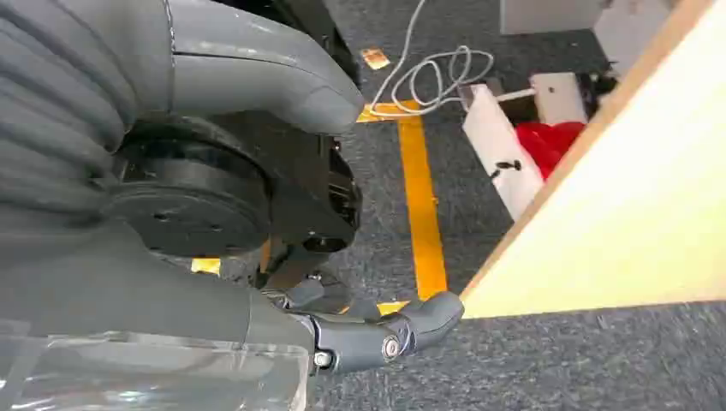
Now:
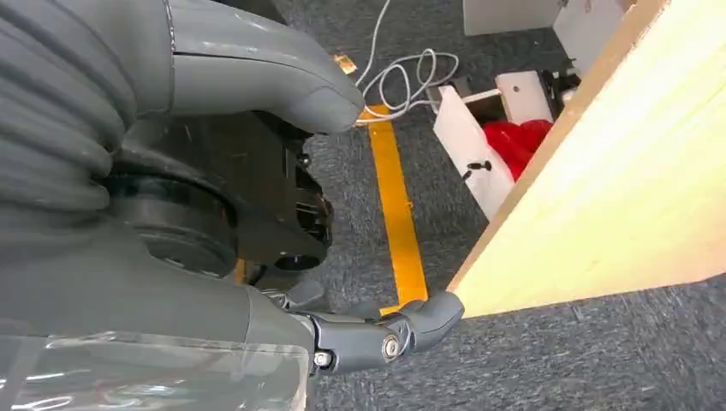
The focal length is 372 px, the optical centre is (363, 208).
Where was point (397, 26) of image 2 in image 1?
[432, 23]
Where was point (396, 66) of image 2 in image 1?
[429, 62]
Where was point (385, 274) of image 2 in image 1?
[406, 267]
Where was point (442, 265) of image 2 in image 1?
[463, 262]
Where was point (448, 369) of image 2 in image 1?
[464, 367]
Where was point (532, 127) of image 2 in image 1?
[566, 128]
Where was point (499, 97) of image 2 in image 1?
[533, 97]
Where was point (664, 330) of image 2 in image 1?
[694, 347]
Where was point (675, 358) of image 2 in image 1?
[704, 376]
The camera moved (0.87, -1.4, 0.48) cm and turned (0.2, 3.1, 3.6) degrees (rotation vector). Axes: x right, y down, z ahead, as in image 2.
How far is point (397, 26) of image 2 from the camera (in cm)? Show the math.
Match in image 1: (432, 23)
Lens distortion: small
With the camera's turn undone = (432, 23) rotated by (-0.2, -3.1, -3.6) degrees = (400, 23)
Disparity in x = 400 - 397 = 3 px, too small to triangulate
Depth ≈ 110.6 cm
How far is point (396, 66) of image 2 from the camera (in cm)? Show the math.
Match in image 1: (429, 62)
Lens distortion: small
With the camera's turn undone = (429, 62) rotated by (-0.2, -3.1, -3.6) degrees = (399, 61)
Disparity in y = 61 - 66 = -5 px, too small to triangulate
Depth ≈ 102.4 cm
